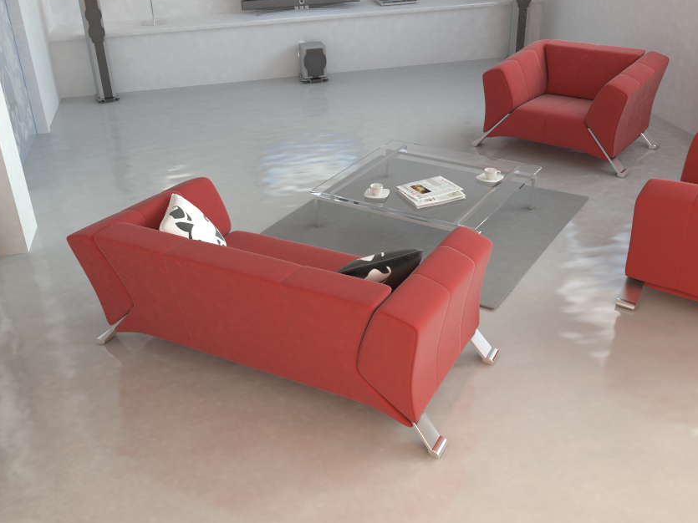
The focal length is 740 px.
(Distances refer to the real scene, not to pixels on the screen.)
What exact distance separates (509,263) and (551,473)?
1716 mm

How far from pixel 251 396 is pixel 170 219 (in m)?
0.93

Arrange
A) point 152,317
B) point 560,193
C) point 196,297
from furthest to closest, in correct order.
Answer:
point 560,193
point 152,317
point 196,297

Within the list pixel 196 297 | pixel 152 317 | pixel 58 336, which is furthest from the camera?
pixel 58 336

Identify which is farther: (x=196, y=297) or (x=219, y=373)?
(x=219, y=373)

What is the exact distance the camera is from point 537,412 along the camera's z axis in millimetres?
3334

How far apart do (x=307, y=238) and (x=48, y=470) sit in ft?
7.47

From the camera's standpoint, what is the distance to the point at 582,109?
19.0ft

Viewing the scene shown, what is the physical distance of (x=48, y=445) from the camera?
3209 mm

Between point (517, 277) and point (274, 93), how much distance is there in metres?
4.31

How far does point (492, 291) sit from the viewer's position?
4216mm

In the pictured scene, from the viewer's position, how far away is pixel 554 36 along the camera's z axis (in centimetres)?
846

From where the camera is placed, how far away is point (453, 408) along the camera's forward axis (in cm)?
337

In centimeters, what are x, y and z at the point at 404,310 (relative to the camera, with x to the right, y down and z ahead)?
(21, 18, 277)

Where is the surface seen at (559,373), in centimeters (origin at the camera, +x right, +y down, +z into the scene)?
(101, 53, 358)

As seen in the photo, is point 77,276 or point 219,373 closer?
point 219,373

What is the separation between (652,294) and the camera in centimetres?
417

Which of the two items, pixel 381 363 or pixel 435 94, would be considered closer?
pixel 381 363

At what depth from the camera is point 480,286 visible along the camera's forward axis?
11.7ft

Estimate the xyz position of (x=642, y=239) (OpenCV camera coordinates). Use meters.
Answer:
(1.54, -0.12, 3.94)

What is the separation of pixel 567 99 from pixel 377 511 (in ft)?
14.1

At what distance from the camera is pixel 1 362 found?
148 inches

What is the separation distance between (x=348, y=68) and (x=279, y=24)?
0.94 m
